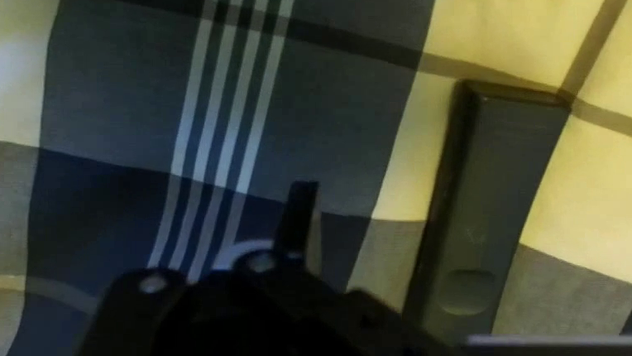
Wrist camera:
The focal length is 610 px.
<question>Find the depth of the remote at x=494, y=174. Use millimetres. Just the number.</question>
<answer>278</answer>
<question>Find the depth of the spot at pixel x=28, y=120. Use millimetres. Just the number.</question>
<answer>287</answer>
<question>Find the depth of the spot at pixel x=363, y=249. Use millimetres. Just the number.</question>
<answer>300</answer>
<question>Find the depth of the spot at pixel x=235, y=149. Use millimetres. Just the number.</question>
<answer>285</answer>
<question>Find the depth of the spot at pixel x=617, y=183. Use millimetres. Just the number.</question>
<answer>289</answer>
